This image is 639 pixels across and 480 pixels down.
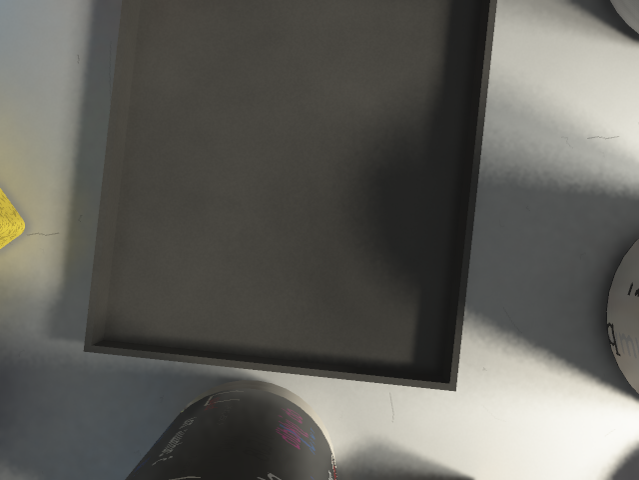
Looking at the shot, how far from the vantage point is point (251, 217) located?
0.244 metres

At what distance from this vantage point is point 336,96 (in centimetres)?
24.5

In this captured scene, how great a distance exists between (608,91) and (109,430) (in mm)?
207

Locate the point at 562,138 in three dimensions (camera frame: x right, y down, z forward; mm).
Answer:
(83, -35, 248)

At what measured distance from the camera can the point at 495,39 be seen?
0.815ft

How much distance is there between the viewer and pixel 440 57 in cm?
24.5

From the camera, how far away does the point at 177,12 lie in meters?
0.245

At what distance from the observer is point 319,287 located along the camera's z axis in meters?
0.244

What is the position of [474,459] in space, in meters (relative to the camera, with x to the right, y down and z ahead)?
(0.053, 0.075, 0.247)

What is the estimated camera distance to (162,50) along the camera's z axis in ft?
0.803

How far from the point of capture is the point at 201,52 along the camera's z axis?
0.803ft

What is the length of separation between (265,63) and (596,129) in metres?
0.116

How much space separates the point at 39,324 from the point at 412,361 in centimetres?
12.8

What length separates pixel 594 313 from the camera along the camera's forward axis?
24.8 centimetres

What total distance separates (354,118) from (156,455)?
0.421 feet

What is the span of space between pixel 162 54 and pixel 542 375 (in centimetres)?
16.9

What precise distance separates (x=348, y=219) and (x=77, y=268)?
0.309 feet

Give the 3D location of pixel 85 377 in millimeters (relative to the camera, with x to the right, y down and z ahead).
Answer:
(-80, 47, 247)
